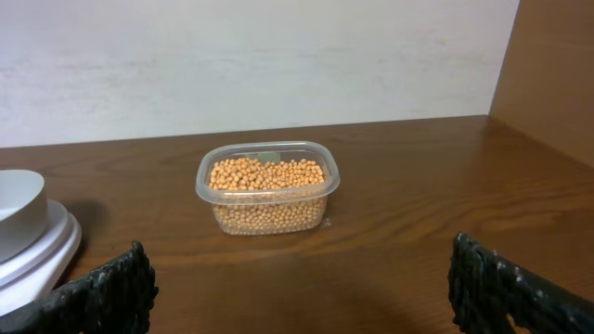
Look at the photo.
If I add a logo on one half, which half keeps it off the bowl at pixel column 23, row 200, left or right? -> right
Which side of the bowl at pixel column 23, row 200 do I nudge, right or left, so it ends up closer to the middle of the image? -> left
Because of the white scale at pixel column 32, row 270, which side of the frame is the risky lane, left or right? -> left
